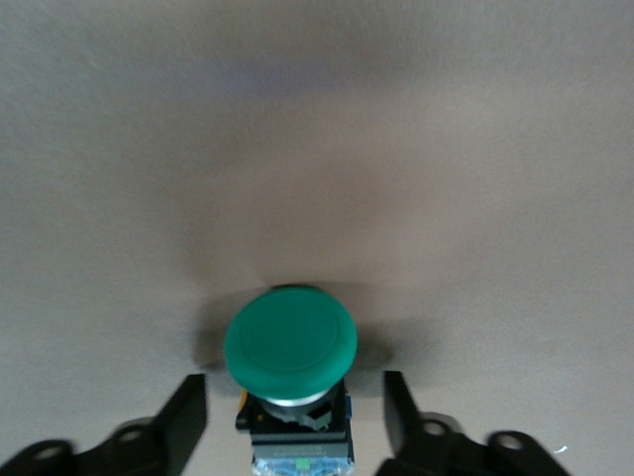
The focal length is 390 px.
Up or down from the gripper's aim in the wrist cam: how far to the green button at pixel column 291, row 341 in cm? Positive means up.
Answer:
3.9
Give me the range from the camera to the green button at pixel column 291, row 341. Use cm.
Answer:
11.0
